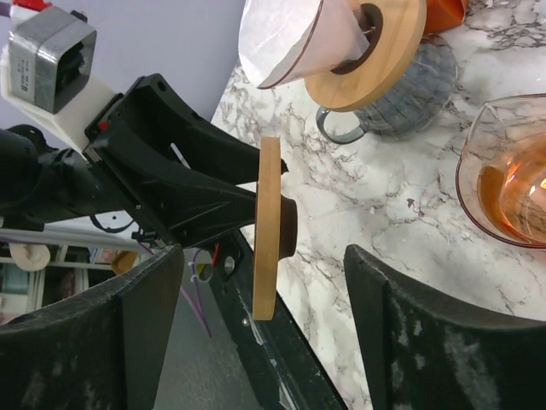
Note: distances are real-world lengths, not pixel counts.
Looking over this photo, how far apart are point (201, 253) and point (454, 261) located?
48.6 centimetres

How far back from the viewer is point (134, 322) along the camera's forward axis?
98 mm

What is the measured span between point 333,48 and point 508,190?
181 millimetres

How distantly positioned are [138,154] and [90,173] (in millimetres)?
59

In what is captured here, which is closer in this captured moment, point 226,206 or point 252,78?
point 226,206

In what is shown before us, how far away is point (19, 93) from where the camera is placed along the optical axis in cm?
17.8

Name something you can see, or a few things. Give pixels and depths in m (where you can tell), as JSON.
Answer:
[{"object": "white coffee filter", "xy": [286, 38], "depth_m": 0.227}, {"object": "glass dripper", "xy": [391, 92]}]

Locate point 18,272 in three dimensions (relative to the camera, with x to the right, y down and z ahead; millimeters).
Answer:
(-1761, 442, 2260)

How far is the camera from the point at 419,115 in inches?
12.35

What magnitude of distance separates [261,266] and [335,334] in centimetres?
25.1

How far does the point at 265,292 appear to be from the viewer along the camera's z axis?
0.179 m

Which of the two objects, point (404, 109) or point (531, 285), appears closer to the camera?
point (531, 285)

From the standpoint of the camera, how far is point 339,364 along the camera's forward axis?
36.9 centimetres

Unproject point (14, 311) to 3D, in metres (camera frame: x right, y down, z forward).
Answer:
(-1.703, 0.676, 2.151)

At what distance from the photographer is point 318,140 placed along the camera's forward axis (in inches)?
17.98

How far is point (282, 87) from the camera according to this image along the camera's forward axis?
0.546 meters

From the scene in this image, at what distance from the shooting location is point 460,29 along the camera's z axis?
0.324 meters

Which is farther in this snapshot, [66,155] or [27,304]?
[27,304]
